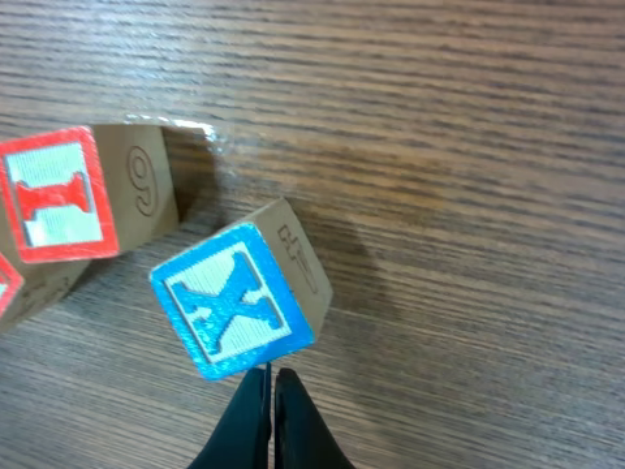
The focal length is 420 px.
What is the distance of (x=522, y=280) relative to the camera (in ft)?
0.358

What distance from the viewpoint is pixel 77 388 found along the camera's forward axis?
144mm

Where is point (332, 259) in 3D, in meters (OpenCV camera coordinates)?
(0.005, 0.007, 0.116)

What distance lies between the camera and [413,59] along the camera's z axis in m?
0.101

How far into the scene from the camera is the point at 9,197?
9.4 cm

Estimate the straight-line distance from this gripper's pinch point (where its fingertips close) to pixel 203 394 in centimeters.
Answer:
5.1

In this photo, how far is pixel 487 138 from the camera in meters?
0.103

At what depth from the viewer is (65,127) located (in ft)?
0.395

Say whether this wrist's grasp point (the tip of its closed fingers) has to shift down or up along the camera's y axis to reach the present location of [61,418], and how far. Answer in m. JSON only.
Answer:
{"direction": "down", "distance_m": 0.035}

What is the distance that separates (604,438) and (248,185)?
11.3 cm

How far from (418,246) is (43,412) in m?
0.149

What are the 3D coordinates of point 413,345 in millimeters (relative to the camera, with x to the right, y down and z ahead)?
(27, 30, 118)

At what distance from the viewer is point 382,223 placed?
111mm

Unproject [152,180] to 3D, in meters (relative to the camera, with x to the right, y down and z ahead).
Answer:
(-0.042, -0.014, 0.108)

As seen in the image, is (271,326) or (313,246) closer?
(271,326)

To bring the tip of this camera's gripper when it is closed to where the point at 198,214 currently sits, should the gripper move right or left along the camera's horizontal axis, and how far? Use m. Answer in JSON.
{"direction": "left", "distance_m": 0.024}

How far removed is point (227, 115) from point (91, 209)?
0.043 meters

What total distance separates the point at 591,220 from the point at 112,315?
0.137m

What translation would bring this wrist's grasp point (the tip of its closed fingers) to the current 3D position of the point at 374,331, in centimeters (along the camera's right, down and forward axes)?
(2.6, -0.8, 2.5)

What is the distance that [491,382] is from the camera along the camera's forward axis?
11.7 cm

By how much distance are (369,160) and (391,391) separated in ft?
0.214

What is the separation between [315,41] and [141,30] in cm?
4.8

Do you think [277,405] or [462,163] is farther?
[462,163]

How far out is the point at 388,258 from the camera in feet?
0.372

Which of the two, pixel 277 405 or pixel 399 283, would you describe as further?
pixel 399 283
